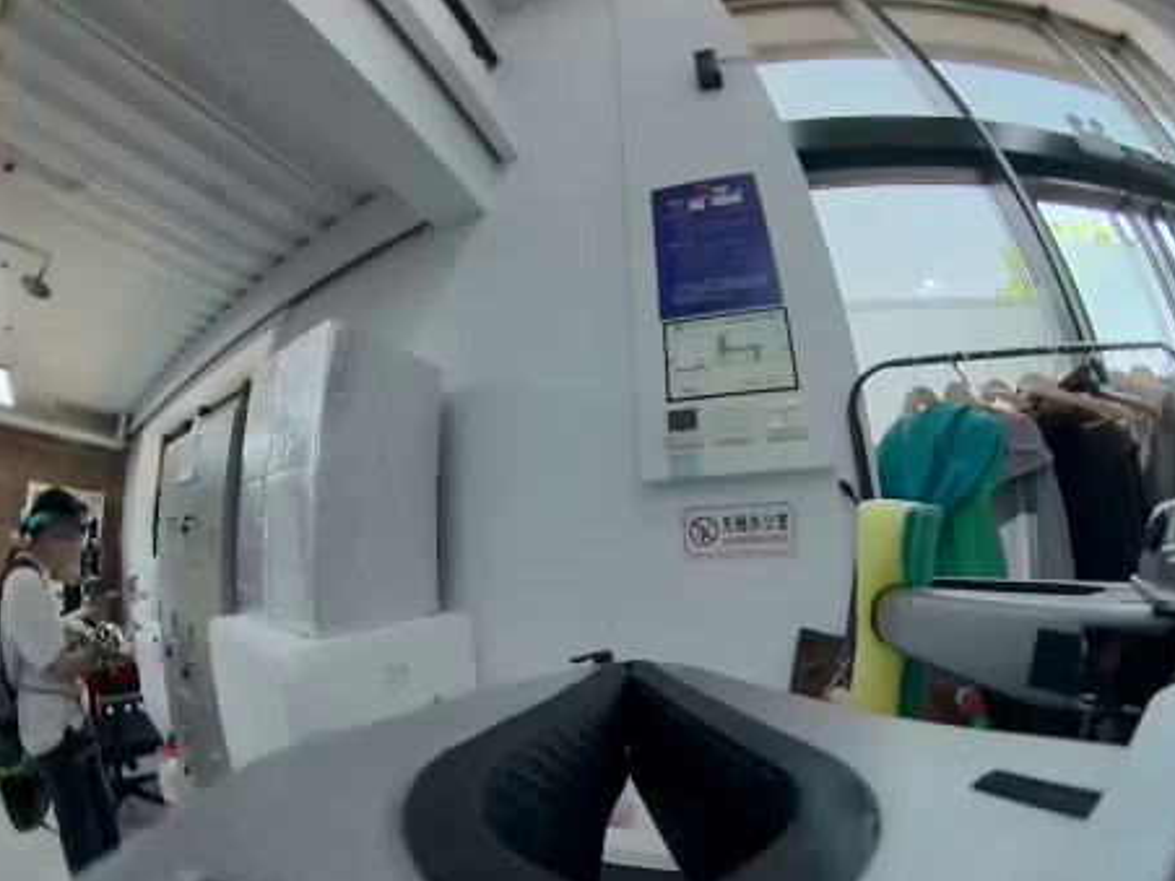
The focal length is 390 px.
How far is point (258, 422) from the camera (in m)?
0.79
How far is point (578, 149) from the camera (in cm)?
121.2
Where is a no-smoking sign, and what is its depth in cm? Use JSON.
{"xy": [739, 531], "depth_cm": 85.0}
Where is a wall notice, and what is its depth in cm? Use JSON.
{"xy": [721, 315], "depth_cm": 89.8}
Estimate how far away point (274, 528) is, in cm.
70.0
